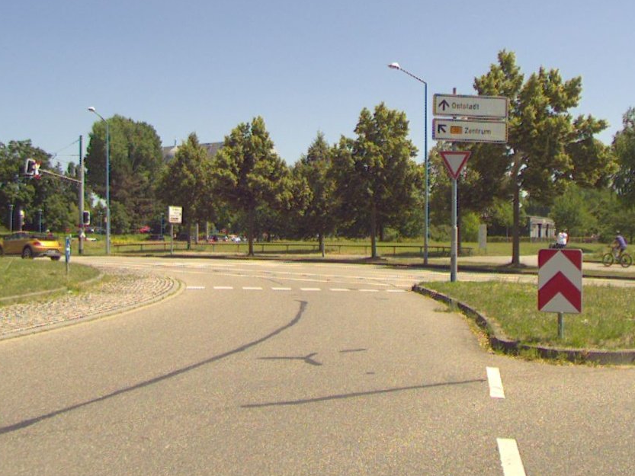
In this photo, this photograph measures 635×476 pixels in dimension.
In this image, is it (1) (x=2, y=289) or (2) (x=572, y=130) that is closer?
(1) (x=2, y=289)

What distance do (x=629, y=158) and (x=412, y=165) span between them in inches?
1027

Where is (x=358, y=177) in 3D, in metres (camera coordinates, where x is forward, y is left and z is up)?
(47.90, -2.55, 3.73)

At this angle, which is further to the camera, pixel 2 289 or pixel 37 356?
pixel 2 289

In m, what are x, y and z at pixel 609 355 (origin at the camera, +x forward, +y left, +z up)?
(8.95, -3.33, -1.29)

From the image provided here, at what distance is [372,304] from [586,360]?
6.37 metres

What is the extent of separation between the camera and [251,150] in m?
51.2

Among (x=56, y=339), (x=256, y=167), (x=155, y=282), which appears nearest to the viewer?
(x=56, y=339)

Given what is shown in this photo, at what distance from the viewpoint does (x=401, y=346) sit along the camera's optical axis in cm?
948

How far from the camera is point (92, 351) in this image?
8508mm

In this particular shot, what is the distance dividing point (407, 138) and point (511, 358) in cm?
3912

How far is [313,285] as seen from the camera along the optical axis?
1937cm

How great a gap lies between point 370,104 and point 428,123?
2636cm

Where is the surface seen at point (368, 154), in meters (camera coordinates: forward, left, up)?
(43.56, -2.89, 4.59)

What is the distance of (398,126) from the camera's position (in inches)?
1800

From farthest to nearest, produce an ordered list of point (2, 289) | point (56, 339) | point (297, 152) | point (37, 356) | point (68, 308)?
point (297, 152) → point (2, 289) → point (68, 308) → point (56, 339) → point (37, 356)

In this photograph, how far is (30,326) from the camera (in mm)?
10136

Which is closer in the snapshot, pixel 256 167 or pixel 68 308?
pixel 68 308

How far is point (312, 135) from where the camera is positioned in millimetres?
58897

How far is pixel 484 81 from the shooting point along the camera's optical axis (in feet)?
122

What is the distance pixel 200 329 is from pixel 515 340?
419cm

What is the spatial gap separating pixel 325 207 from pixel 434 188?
7.63 m

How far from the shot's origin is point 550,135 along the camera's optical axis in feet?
114
